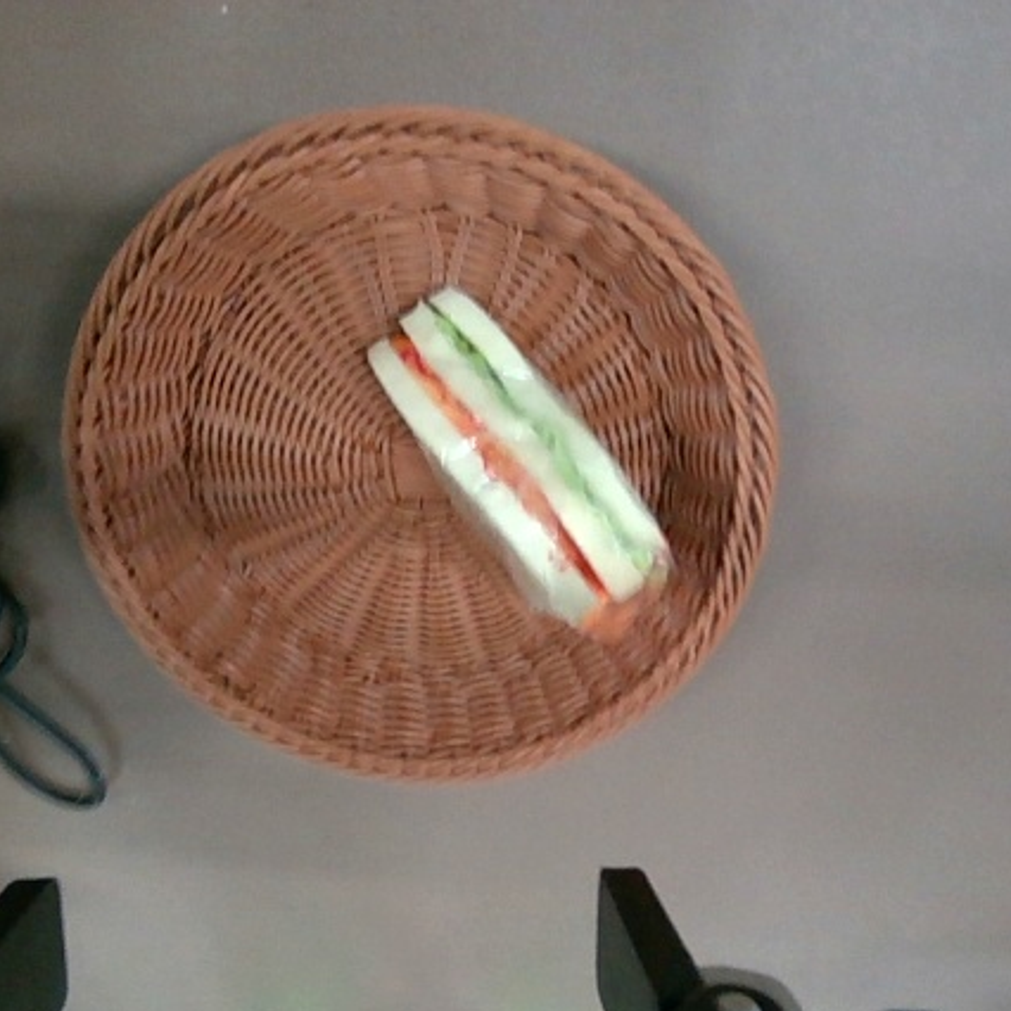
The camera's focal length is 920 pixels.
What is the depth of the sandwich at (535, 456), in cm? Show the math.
Real span ≈ 5.1 cm
Edge pixels: (469, 505), (582, 423)
Span in pixels = √((582 − 469)² + (505 − 423)²) = 140 px
Distance = focal length × real span / span in pixels = 920 × 5.1 / 140 = 33.5 cm
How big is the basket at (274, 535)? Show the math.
Real span ≈ 28.6 cm
Edge pixels: (65, 443), (774, 443)
Span in pixels = 774 − 65 = 709 px
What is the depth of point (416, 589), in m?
0.443
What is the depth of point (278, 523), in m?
0.430
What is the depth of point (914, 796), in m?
0.510
